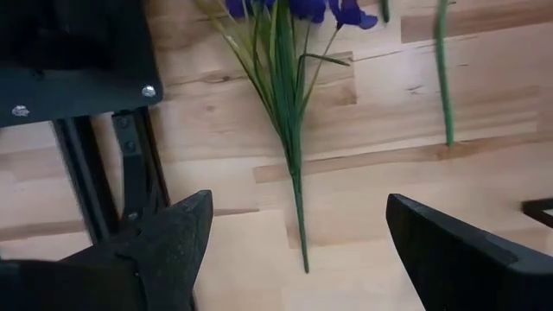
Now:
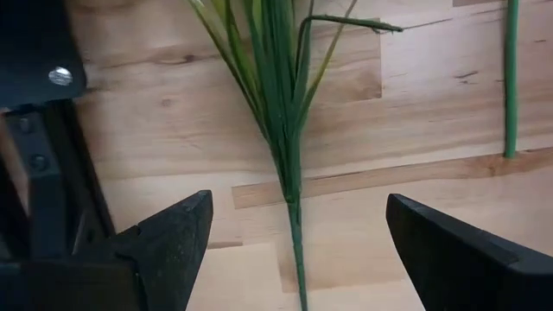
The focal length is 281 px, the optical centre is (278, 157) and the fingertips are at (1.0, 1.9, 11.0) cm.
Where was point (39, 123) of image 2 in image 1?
[131, 121]
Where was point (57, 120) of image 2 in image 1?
[140, 119]
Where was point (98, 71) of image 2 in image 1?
[166, 87]
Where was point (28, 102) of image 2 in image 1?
[125, 108]
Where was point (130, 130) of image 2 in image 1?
[184, 126]
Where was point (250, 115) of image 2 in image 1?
[266, 116]
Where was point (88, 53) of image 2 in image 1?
[160, 75]
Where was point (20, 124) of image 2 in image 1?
[120, 122]
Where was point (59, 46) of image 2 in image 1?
[147, 72]
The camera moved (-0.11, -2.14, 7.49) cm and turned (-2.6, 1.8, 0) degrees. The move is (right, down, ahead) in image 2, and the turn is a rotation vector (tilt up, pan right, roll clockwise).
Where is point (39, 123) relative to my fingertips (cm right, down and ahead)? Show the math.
In image 1: (131, 121)
Lens distortion: small
With the camera's turn undone = (131, 121) rotated by (2.6, -1.8, 0) degrees = (118, 107)
Disparity in x = 118 - 39 = 79 px
Pixels from centre = 118 - 278 = -160 px
Depth = (focal length × move right - pixels from centre × move ahead) / disparity = (281 × (-0.11) - (-160) × 7.49) / 79 = (-30.91 - (-1198.4)) / 79 = 1167.49 / 79 = 14.8 cm
Right of the camera ≈ -12.8 cm
Down from the camera ≈ -1.8 cm
From the fingertips = (right, down, depth) - fingertips = (-12.8, -1.8, 14.8) - (1.0, 1.9, 11.0) = (-13.8, -3.7, 3.8) cm
Is that point where the fingertips would close? no
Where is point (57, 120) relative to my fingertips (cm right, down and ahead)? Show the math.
In image 1: (140, 119)
Lens distortion: small
With the camera's turn undone = (140, 119) rotated by (2.6, -1.8, 0) degrees = (128, 105)
Disparity in x = 128 - 57 = 71 px
Pixels from centre = 128 - 278 = -150 px
Depth = (focal length × move right - pixels from centre × move ahead) / disparity = (281 × (-0.11) - (-150) × 7.49) / 71 = (-30.91 - (-1123.5)) / 71 = 1092.59 / 71 = 15.4 cm
Right of the camera ≈ -12.3 cm
Down from the camera ≈ -2.1 cm
From the fingertips = (right, down, depth) - fingertips = (-12.3, -2.1, 15.4) - (1.0, 1.9, 11.0) = (-13.3, -4.0, 4.4) cm
Is that point where the fingertips would close? no
